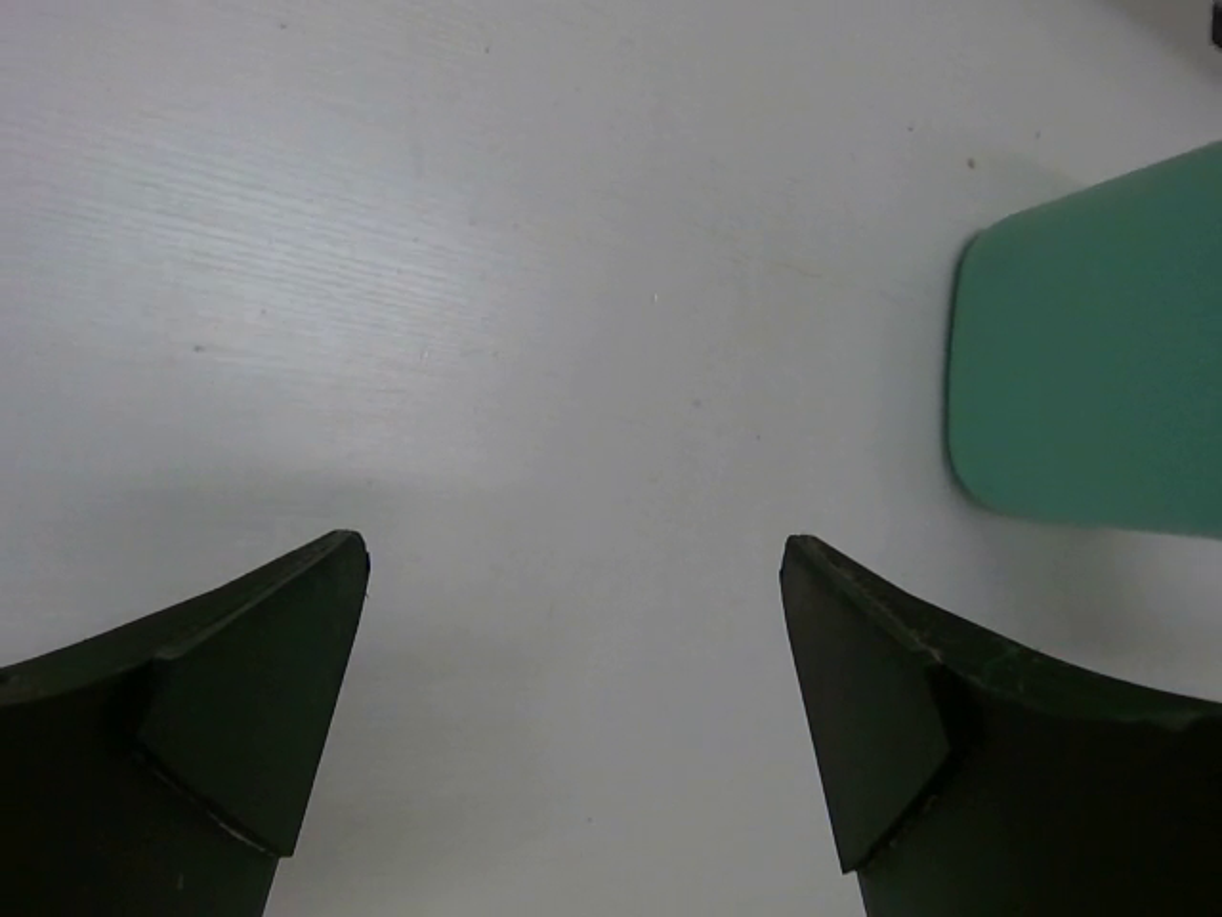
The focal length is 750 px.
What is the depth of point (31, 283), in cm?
23.9
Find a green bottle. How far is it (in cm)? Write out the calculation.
Position in the image: (1083, 377)
Edge pixels: (1084, 190), (1084, 524)
Size in pixels = 524 - 190 = 334 px
Real size: about 17.4 cm
Distance = focal length * real size / size in pixels = 750 * 17.4 / 334 = 39.1 cm
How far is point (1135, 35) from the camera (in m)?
0.543
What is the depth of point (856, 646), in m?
0.106
